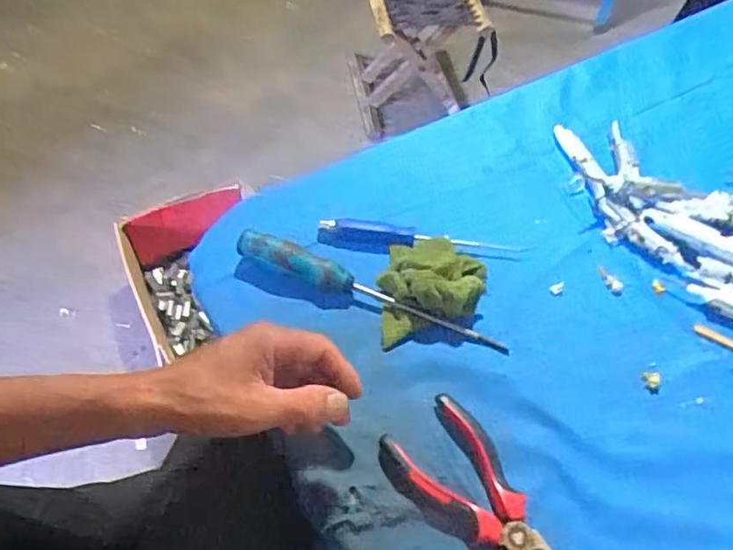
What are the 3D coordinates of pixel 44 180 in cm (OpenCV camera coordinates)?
(-76.5, -22.5, 144.6)

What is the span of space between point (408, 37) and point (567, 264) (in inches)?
43.12

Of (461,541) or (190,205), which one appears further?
(190,205)

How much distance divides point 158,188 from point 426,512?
1185 millimetres

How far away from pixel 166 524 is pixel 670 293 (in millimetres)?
484

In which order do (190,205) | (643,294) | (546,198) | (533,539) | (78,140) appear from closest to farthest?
(533,539)
(643,294)
(546,198)
(190,205)
(78,140)

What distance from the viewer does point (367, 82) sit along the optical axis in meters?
1.739

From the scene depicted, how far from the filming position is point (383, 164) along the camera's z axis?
0.643 metres

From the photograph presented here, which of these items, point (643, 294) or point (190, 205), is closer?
point (643, 294)

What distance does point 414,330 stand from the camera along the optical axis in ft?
1.744

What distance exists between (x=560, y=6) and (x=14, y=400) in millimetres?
2139

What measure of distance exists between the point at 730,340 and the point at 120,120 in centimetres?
139.0

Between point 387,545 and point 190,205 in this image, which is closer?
point 387,545

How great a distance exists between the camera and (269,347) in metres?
0.416

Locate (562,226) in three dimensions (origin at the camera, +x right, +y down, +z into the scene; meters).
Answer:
(0.194, -0.048, 0.615)

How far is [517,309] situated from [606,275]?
0.323ft

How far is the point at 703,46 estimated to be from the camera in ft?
2.599

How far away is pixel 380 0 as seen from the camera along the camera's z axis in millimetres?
1401

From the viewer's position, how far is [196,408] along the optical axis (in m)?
0.389

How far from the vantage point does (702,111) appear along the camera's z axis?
2.423 feet

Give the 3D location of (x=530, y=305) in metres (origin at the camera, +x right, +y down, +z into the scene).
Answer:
(0.149, 0.027, 0.565)

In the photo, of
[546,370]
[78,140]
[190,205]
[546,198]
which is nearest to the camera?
[546,370]

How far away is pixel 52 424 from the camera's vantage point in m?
0.382
